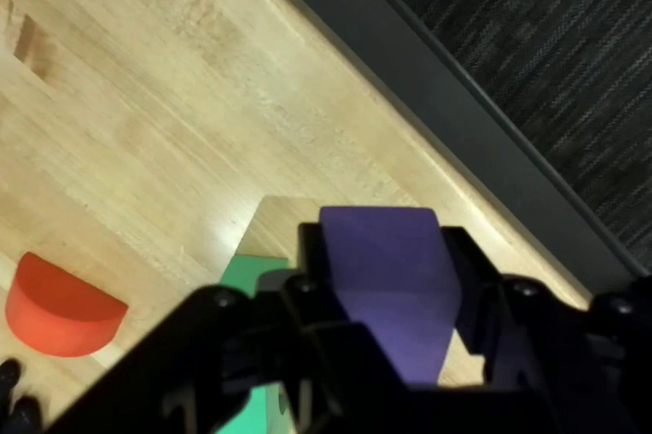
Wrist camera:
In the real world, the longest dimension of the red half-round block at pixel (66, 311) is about 75 mm.
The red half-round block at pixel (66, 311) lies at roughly 348 mm from the camera.
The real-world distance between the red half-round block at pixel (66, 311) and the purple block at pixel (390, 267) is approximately 271 mm.
